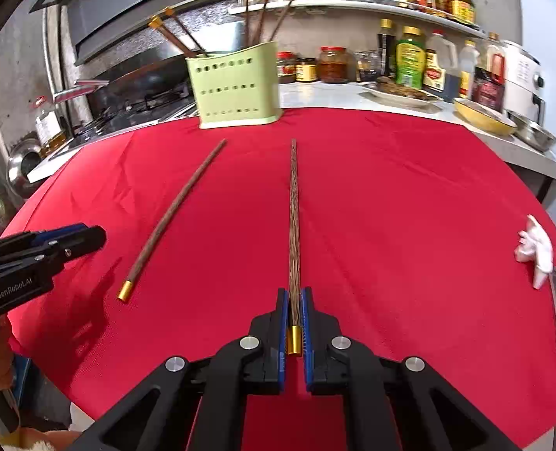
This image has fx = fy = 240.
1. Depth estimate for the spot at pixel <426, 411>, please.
Looks like 3.8 centimetres.
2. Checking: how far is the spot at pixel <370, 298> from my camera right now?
The depth is 12.8 centimetres.
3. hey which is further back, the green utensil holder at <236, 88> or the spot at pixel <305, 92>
My answer is the spot at pixel <305, 92>.
